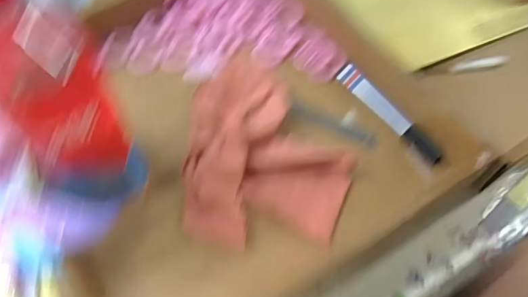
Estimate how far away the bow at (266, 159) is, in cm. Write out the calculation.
Edges: (242, 51), (241, 249)
Physical size parallel to the image plane ≈ 19.0 cm
Size in the image = sqrt((242 - 241)^2 + (249 - 51)^2) = 198 px
Focal length ≈ 420 px
Distance = focal length * physical size / size in the image = 420 * 19.0 / 198 = 40.3 cm
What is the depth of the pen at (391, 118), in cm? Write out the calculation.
Edges: (341, 68), (442, 160)
Physical size parallel to the image plane ≈ 13.7 cm
Size in the image = sqrt((442 - 341)^2 + (160 - 68)^2) = 137 px
Distance = focal length * physical size / size in the image = 420 * 13.7 / 137 = 42.0 cm
